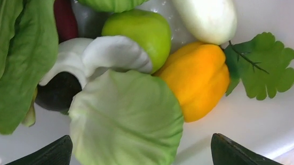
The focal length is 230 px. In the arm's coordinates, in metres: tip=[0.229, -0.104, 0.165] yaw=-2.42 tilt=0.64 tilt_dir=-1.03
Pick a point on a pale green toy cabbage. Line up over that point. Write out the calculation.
Pale green toy cabbage: at (127, 128)
Where the gripper would land: (140, 131)
Error right in the picture ≈ -0.009 m
Error up in the picture ≈ 0.003 m
Picture right, in the arm's axes = (cos(yaw), sin(yaw)) = (cos(-2.42), sin(-2.42)) = (-0.751, -0.661)
Picture up, in the arm's axes = (-sin(yaw), cos(yaw)) = (0.661, -0.751)
Move = error right · picture right + error up · picture up = -0.009 · (-0.751, -0.661) + 0.003 · (0.661, -0.751) = (0.009, 0.004) m
Goal = tip + move = (0.229, -0.104) + (0.009, 0.004) = (0.238, -0.100) m
Distance to move = √(0.009² + 0.004²) = 0.010 m
Lined up before moving (within 0.02 m)? 0.010 < 0.02, so yes
